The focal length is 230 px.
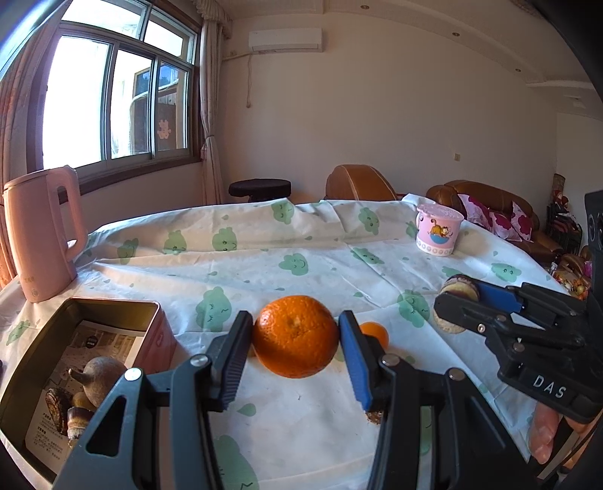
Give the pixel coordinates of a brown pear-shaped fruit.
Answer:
(102,379)

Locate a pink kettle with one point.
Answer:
[42,234]

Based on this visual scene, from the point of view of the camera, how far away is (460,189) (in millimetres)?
2032

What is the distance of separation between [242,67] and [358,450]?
294.7 cm

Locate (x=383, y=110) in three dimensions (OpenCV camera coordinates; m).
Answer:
(0.963, -1.603, 2.000)

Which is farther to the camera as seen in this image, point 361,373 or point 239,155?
point 239,155

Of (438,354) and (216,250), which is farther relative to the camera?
(216,250)

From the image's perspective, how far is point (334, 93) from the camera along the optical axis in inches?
77.92

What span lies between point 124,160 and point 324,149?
192.8 centimetres

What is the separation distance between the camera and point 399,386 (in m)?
0.062

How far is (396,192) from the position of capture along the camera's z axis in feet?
7.869

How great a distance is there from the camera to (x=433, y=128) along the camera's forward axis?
6.544ft

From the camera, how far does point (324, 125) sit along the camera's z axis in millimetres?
2155

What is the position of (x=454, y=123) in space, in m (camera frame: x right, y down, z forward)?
(1.907, -1.614, 1.906)

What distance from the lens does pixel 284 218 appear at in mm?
430

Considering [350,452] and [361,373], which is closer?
[361,373]

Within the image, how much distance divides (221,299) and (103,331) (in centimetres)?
15.9

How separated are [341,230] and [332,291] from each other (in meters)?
0.175

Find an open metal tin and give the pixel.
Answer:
(45, 362)

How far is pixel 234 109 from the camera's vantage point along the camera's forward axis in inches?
83.49
